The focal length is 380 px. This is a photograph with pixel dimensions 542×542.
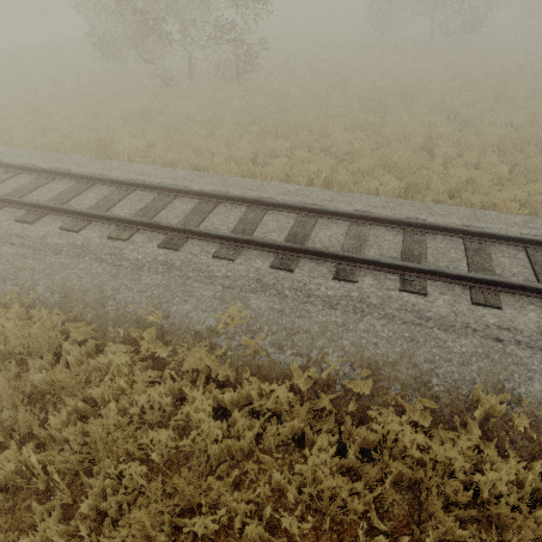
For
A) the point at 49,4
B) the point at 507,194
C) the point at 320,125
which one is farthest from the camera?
the point at 49,4

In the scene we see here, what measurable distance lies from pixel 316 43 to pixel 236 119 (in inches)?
751

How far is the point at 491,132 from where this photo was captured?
13.6 metres

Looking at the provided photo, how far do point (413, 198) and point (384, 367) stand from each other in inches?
243

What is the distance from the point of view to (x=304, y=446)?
468 centimetres

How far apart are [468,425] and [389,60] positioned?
85.7 feet

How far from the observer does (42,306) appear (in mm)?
6283

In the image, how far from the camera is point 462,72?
21.9 metres

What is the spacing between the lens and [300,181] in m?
9.82

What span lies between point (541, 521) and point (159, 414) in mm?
4471

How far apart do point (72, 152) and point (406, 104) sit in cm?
1278

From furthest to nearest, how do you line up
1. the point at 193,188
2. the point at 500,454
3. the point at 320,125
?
the point at 320,125
the point at 193,188
the point at 500,454

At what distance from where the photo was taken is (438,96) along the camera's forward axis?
17.5 m

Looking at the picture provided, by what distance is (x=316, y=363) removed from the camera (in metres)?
5.25

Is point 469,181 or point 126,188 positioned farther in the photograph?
point 469,181

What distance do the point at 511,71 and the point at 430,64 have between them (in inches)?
180

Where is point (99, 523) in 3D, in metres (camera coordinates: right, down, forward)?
(-1.87, 2.76, 3.96)

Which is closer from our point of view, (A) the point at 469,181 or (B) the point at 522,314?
(B) the point at 522,314

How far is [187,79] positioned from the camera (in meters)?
19.6

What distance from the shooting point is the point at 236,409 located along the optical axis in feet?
16.3

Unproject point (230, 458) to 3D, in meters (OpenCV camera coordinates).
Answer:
(-0.50, 2.33, 4.55)

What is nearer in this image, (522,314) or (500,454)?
(500,454)
